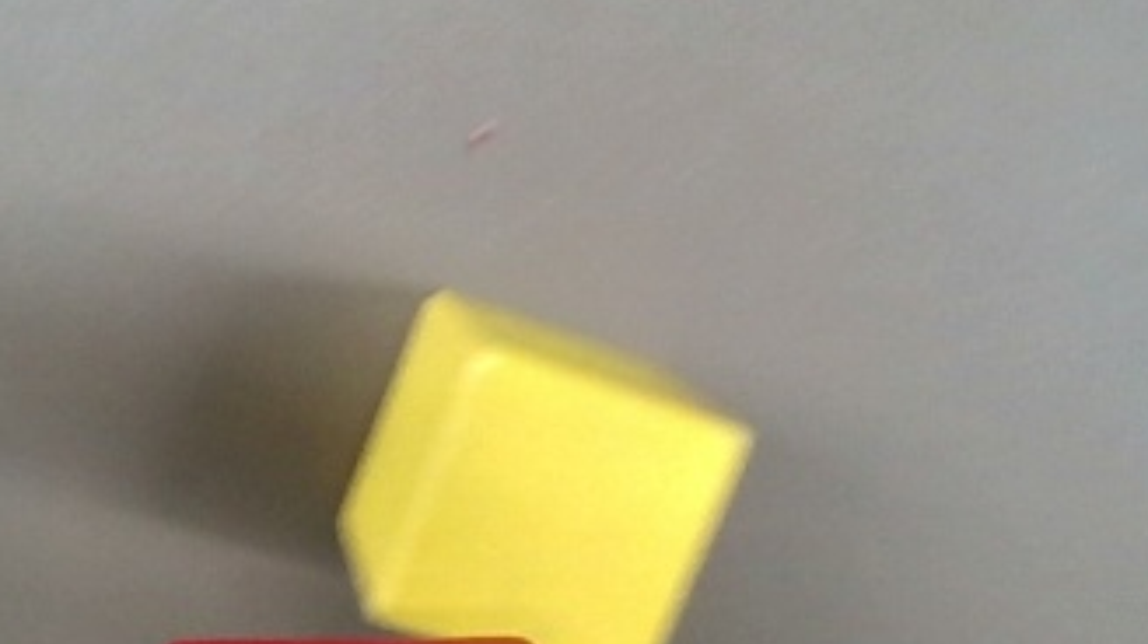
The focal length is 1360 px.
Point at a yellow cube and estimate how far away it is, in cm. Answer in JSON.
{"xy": [540, 488], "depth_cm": 22.0}
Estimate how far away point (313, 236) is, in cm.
25.3
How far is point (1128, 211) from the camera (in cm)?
27.8
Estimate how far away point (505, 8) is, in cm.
24.8
